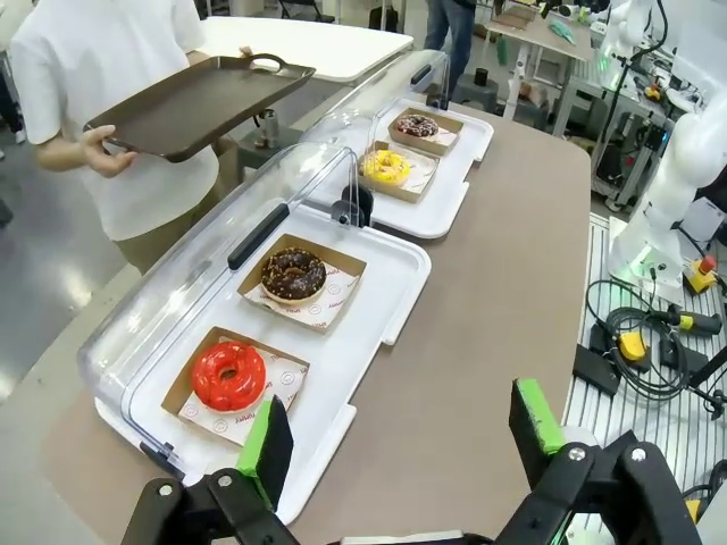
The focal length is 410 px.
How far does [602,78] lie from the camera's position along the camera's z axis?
6.156 ft

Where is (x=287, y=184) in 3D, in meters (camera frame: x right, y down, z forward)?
(-0.086, -0.109, 0.463)

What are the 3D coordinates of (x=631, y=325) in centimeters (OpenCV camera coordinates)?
(57.9, 10.1, 75.4)

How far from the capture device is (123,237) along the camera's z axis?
0.80 metres

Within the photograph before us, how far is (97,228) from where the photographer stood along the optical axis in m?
1.94

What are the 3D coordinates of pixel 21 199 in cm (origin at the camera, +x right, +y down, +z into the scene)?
(-234.0, -54.3, 208.9)

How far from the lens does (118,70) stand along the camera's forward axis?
595 millimetres

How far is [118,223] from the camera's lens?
2.523 ft

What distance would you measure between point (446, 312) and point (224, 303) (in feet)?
1.06

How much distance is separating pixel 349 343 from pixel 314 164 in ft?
0.77

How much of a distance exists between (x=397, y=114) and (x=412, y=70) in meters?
0.26

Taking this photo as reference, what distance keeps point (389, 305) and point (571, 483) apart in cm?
50.6

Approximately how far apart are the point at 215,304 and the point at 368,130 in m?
0.34

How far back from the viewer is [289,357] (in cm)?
49.2

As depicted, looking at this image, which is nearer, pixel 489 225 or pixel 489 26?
pixel 489 225

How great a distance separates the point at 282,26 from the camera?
1517 millimetres

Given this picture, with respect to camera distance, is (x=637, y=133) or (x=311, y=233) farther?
(x=637, y=133)

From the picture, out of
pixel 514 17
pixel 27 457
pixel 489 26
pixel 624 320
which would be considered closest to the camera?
pixel 624 320

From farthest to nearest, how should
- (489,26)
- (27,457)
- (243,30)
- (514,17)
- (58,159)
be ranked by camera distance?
(514,17) > (489,26) > (243,30) > (27,457) > (58,159)

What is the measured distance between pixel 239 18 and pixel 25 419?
201.4 centimetres

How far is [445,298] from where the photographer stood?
0.60 metres

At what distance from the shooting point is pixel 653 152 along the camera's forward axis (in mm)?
1870
